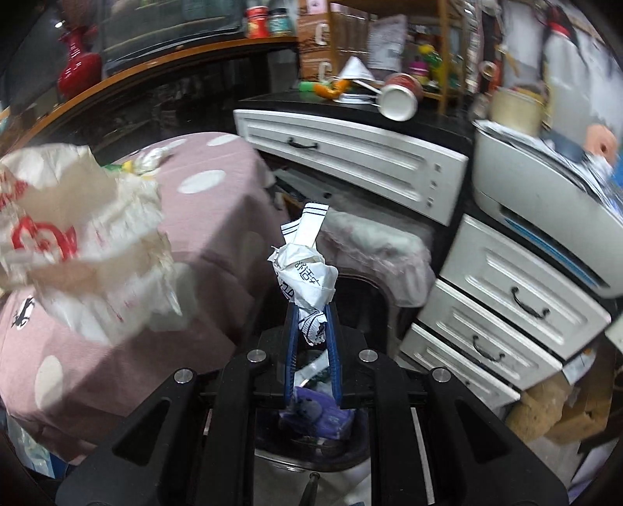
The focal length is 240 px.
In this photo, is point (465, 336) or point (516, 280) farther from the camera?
point (465, 336)

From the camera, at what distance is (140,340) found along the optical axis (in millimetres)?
148

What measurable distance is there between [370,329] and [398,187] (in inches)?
11.44

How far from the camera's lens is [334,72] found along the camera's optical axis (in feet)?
1.879

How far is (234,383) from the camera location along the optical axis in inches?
2.49

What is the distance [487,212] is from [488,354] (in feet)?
1.137

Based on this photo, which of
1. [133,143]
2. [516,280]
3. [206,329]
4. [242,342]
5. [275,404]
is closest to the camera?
[275,404]

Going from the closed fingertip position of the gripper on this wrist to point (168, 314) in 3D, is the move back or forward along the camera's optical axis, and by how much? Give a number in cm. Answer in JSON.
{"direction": "forward", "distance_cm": 4.2}

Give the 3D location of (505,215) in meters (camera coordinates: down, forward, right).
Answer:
(-0.063, 0.307, 0.328)

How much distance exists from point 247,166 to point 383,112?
25.0cm

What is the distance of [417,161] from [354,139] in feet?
0.500

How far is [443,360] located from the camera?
22.63 inches

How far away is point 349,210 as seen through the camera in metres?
0.674

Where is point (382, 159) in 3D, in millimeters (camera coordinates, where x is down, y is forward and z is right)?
(-187, 445, 141)

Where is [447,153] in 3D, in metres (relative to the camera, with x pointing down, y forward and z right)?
(-0.168, 0.337, 0.229)

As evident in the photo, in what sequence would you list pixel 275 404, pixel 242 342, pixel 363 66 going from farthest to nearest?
pixel 363 66, pixel 242 342, pixel 275 404

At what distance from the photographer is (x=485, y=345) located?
0.449 metres

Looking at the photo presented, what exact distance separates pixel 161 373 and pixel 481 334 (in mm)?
621

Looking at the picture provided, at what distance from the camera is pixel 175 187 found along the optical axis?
0.308 m

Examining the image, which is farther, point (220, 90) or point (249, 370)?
point (220, 90)

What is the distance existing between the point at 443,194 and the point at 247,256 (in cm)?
35.4

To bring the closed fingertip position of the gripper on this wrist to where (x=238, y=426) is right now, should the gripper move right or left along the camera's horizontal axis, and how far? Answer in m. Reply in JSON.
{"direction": "left", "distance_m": 0.021}

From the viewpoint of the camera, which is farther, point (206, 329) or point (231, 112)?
point (231, 112)

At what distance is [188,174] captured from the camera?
335mm

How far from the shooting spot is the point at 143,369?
0.150m

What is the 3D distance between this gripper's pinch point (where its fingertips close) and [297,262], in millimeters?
33

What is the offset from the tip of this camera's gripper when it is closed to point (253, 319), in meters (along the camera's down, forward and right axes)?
(0.063, 0.206, -0.088)
